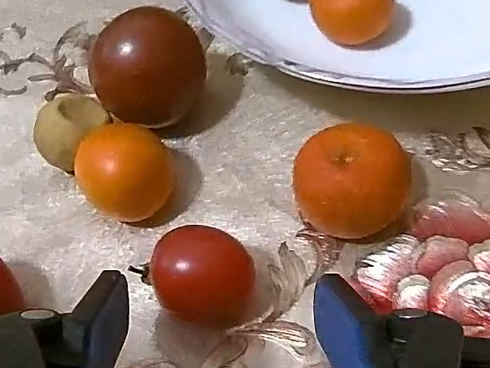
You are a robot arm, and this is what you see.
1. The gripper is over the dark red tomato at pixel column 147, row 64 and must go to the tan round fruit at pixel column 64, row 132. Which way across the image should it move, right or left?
left
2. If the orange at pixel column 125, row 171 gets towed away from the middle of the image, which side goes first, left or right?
left
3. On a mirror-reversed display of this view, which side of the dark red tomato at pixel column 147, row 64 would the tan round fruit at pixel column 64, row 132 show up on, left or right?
right
